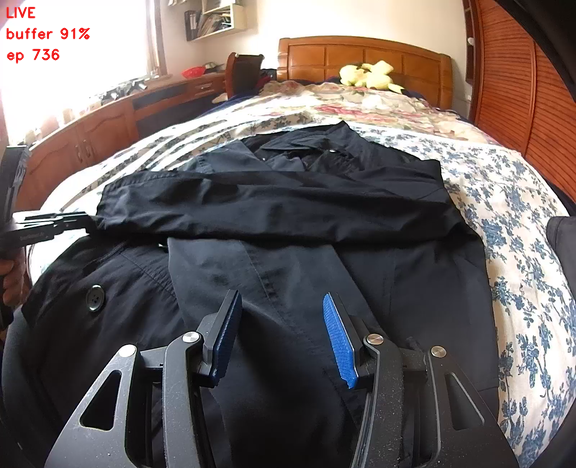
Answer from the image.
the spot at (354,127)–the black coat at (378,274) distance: 55.3 centimetres
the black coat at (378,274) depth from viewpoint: 17.1 centimetres
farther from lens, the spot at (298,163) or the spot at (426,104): the spot at (426,104)
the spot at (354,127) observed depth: 57.1 centimetres
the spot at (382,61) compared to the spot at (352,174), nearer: the spot at (352,174)
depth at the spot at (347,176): 31.4 centimetres
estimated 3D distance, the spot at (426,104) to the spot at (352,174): 138.7 centimetres
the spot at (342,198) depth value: 21.3 centimetres
